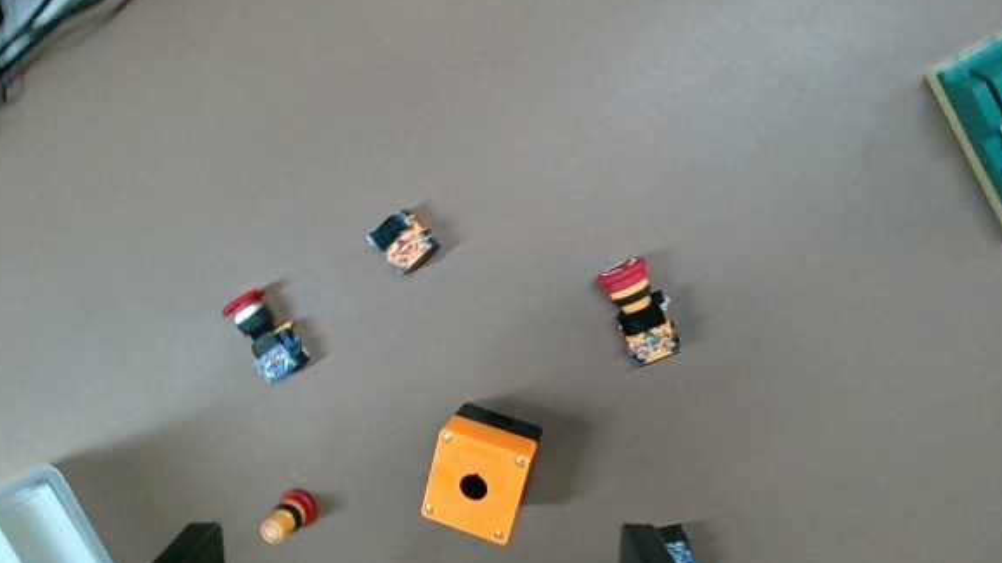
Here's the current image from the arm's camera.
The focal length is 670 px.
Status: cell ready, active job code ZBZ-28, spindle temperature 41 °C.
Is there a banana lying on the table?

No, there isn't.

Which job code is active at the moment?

The active job code is ZBZ-28.

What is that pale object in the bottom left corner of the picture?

A white plastic tray

What's the grasp width for the orange box seen at (482, 475)? A rough figure will do. Use a full sentence.

Measured across, the orange box seen at (482, 475) comes to 7 cm.

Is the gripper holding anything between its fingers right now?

No, its fingers are spread apart with nothing gripped between them.

